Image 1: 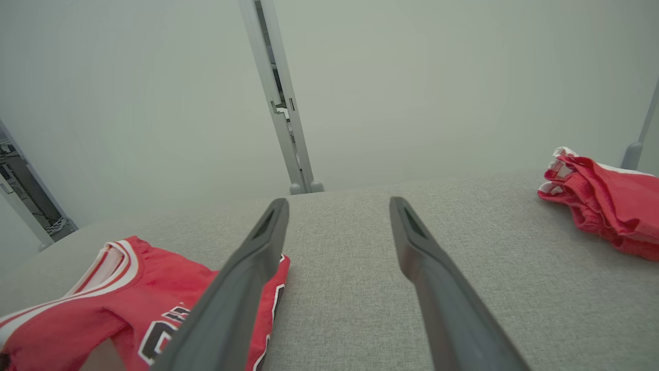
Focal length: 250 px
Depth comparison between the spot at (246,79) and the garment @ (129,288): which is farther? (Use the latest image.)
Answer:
The spot at (246,79)
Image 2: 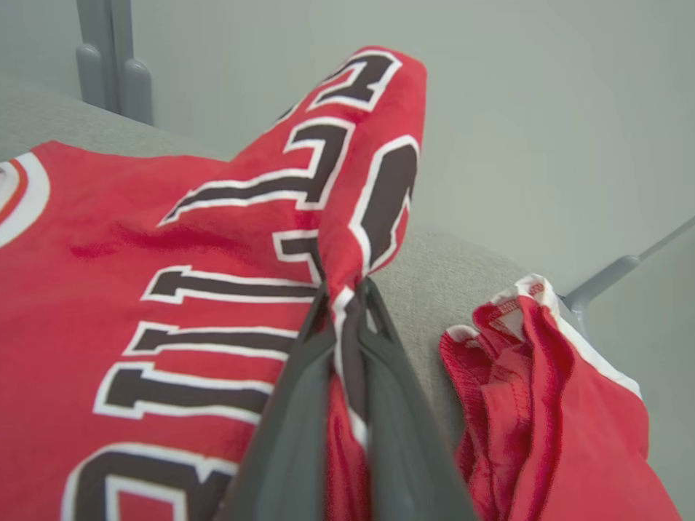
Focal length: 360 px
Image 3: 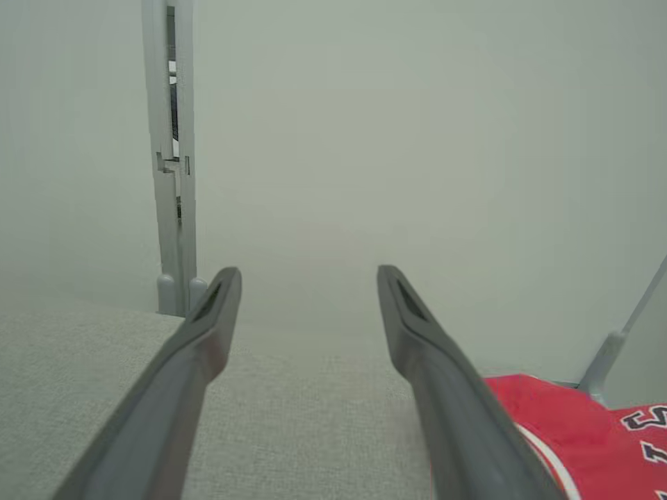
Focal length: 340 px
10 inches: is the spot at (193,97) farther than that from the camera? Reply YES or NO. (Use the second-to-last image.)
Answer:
YES
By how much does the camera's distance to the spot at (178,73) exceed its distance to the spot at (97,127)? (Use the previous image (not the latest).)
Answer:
10.6 inches
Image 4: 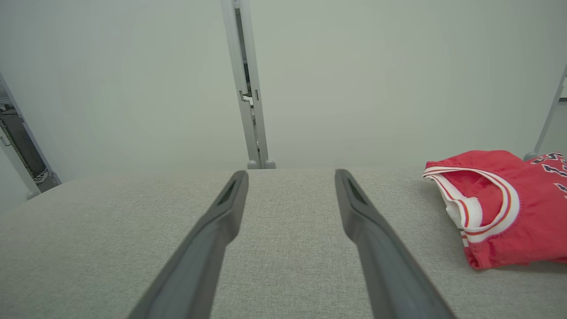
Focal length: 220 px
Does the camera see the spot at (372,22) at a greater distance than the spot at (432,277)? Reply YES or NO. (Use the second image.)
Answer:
YES
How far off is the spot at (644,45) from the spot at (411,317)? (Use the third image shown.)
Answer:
30.9 inches
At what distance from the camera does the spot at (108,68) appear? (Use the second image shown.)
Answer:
20.3 inches
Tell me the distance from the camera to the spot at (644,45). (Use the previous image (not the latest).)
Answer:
23.2 inches
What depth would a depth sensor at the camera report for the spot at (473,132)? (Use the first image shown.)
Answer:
27.6 inches
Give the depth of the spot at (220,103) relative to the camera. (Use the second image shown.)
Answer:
21.6 inches
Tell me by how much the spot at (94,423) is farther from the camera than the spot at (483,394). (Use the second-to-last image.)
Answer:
7.0 inches
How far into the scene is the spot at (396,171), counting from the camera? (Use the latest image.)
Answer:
17.1 inches
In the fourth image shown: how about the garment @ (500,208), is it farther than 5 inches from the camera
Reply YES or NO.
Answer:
YES
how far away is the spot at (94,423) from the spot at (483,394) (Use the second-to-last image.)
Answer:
11.9 inches
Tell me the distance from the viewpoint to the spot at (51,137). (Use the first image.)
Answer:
32.6 inches
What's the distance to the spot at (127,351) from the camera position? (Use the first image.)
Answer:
7.2 inches
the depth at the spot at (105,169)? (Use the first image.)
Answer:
34.3 inches
